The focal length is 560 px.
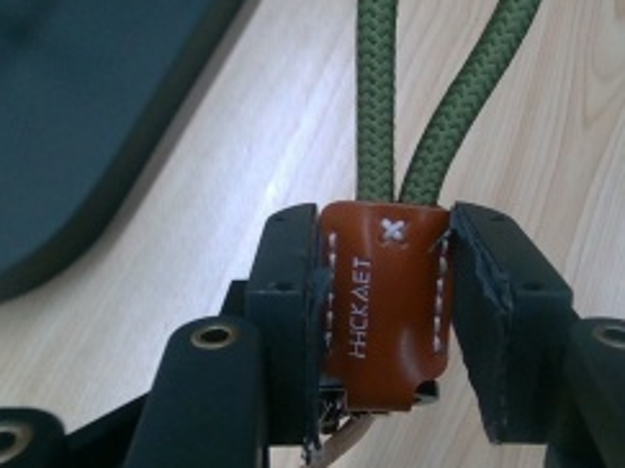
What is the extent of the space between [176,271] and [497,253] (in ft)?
0.60

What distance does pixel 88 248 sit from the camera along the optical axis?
248 millimetres

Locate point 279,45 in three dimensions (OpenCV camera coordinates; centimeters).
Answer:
(-1.6, -9.3, 28.2)

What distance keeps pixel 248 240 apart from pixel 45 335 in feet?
0.30

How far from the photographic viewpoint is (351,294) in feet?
0.32

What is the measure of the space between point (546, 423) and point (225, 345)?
0.05m

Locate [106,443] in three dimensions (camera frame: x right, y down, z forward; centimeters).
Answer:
(-2.5, 2.6, 6.9)

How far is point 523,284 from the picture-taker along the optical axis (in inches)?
2.97

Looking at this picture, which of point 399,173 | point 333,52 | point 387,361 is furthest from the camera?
point 333,52

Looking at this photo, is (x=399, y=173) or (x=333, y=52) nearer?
(x=399, y=173)

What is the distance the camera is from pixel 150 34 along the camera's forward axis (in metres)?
0.28

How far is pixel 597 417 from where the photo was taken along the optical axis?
6.2 cm

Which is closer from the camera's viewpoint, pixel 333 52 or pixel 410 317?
pixel 410 317

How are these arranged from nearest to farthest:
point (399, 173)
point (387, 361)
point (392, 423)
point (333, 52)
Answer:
point (387, 361)
point (392, 423)
point (399, 173)
point (333, 52)

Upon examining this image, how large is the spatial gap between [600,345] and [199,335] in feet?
0.17

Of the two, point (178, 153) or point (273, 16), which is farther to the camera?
point (273, 16)

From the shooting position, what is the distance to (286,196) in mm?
257

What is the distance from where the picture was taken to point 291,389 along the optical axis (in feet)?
0.26

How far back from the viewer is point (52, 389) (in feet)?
0.76

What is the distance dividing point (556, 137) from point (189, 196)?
17.7 centimetres

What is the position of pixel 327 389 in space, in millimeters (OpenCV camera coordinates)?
(3, 27, 96)

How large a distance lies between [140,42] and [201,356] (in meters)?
0.25

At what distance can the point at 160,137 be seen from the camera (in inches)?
10.48
